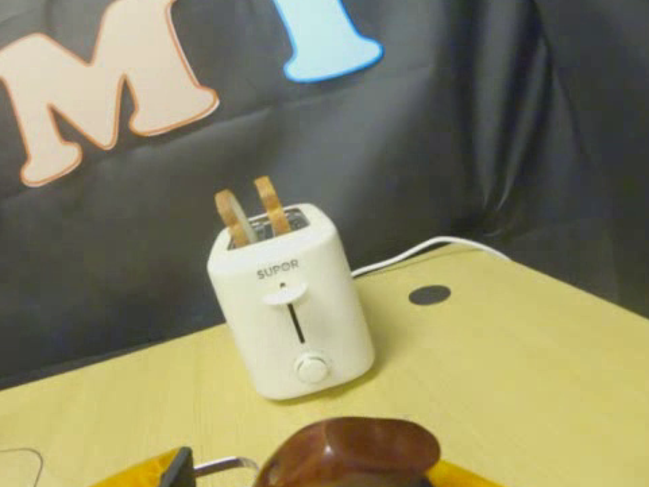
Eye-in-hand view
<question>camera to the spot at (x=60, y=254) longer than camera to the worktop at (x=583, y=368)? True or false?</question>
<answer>true</answer>
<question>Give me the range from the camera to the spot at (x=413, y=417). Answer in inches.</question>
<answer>Roughly 12.5 inches.</answer>
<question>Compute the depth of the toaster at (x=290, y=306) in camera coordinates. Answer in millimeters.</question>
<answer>Maybe 348 millimeters.</answer>
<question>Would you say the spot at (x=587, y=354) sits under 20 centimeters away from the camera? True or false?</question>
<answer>false</answer>
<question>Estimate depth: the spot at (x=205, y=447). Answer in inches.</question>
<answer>I'd say 13.3 inches.</answer>
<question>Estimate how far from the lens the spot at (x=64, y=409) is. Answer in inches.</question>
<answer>Somewhere near 18.1 inches.</answer>
